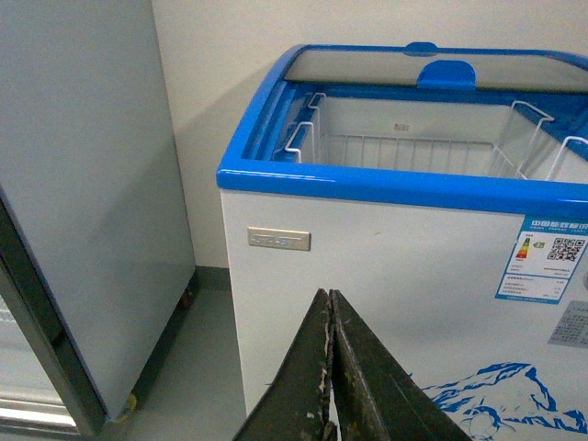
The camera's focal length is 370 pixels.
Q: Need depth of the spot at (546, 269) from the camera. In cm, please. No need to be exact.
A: 38 cm
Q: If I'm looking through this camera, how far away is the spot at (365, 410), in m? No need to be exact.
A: 0.07 m
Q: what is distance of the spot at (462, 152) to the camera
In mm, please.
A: 856 mm
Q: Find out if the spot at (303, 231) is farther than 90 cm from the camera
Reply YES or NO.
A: NO
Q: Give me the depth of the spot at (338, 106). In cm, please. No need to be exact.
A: 83 cm
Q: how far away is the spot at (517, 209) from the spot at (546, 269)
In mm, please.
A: 84 mm
